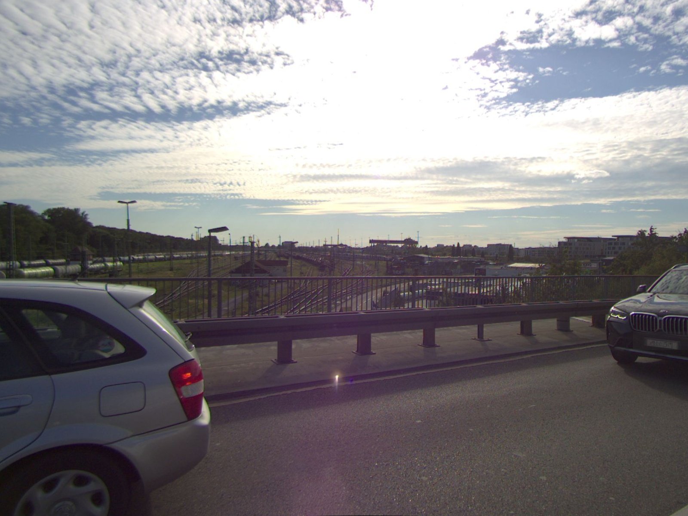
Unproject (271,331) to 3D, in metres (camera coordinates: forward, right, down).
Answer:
(5.72, -0.96, 0.95)

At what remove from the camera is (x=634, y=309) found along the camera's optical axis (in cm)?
605

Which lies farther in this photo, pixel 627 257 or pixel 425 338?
pixel 627 257

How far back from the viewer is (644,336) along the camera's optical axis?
589 centimetres

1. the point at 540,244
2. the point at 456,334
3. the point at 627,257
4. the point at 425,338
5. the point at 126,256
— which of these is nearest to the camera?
the point at 425,338

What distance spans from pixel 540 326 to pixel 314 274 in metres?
5.18

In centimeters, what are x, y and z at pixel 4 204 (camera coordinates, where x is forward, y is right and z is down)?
(4984, -3808, -576)

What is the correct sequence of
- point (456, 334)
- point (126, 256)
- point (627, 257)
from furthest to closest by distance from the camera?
1. point (627, 257)
2. point (126, 256)
3. point (456, 334)

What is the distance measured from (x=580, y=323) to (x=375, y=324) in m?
6.27

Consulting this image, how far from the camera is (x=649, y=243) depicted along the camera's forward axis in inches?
1931

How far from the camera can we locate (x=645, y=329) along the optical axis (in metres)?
5.88

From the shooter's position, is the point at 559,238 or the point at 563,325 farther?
the point at 559,238

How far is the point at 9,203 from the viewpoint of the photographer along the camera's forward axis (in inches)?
1972

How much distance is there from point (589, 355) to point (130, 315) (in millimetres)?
7221

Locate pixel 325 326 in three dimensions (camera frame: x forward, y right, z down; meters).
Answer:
(6.05, -0.26, 0.93)

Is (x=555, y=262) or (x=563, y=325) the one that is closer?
(x=563, y=325)

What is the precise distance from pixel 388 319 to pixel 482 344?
6.62ft

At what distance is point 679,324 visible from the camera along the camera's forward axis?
5.57 metres

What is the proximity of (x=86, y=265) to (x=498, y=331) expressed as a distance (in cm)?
3709

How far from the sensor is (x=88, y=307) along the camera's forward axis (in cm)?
241

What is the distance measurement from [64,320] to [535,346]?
283 inches

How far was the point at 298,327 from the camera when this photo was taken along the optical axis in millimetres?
5907

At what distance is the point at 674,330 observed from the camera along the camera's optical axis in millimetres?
5560
